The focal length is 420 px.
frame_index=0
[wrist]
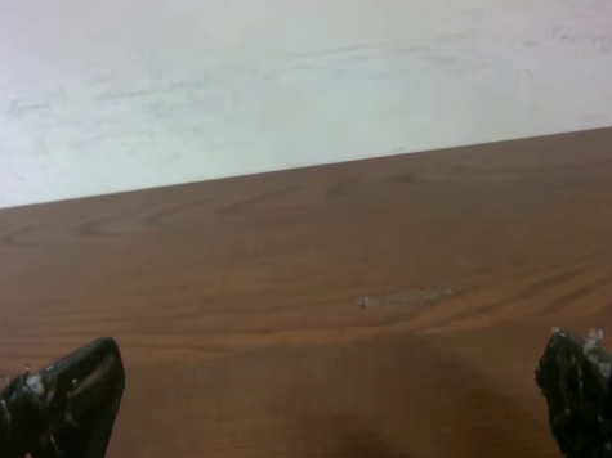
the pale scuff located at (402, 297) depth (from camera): 35.2 centimeters
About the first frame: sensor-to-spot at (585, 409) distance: 7.2 centimeters
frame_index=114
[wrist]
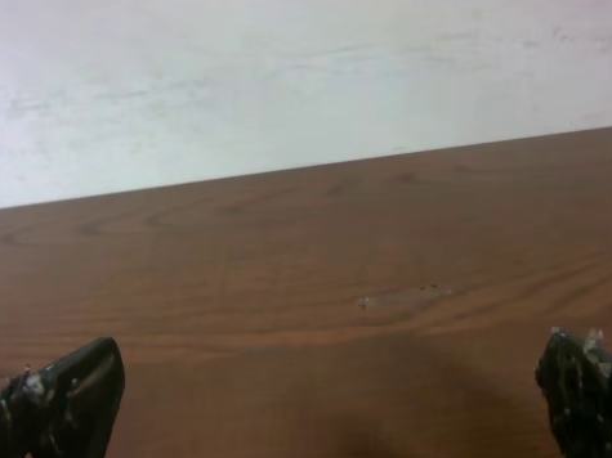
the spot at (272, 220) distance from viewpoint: 49.7 centimeters
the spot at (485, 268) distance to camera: 36.6 centimeters
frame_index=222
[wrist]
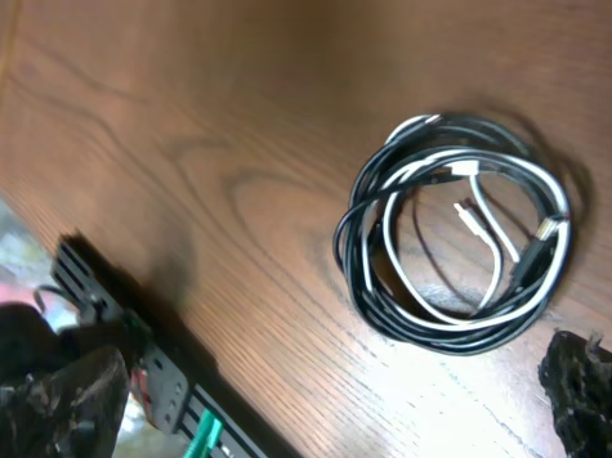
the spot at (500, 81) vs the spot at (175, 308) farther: the spot at (175, 308)
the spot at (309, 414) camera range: 33.1 centimeters
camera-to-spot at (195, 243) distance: 41.2 centimeters
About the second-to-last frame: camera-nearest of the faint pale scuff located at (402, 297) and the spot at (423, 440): the spot at (423, 440)
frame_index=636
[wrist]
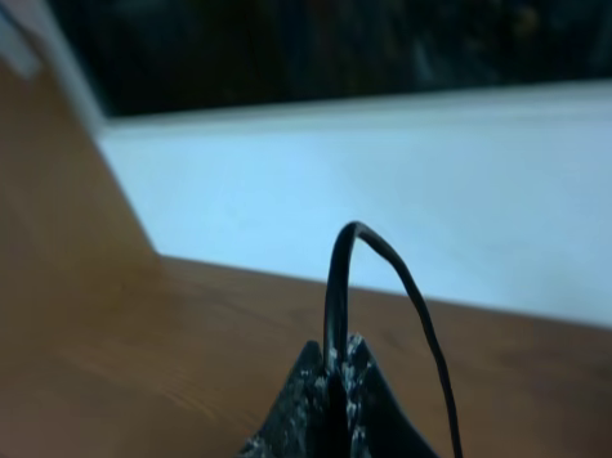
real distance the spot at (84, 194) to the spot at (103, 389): 44.6 centimeters
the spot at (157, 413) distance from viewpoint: 73.4 centimeters
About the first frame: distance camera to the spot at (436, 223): 43.8 centimeters
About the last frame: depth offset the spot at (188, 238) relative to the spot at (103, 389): 24.7 centimeters
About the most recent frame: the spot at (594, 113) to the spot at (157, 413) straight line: 80.2 centimeters
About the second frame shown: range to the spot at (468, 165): 54.0 centimeters
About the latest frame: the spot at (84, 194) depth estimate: 99.4 centimeters
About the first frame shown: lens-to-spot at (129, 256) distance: 48.1 centimeters
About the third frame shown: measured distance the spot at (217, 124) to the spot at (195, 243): 11.7 centimeters
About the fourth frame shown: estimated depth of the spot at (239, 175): 84.6 centimeters
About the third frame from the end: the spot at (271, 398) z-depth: 29.0 centimeters
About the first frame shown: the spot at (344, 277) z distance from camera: 38.8 centimeters
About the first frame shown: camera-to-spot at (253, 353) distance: 32.7 centimeters
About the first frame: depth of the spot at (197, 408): 29.3 centimeters
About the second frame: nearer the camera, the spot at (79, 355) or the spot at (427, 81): the spot at (79, 355)
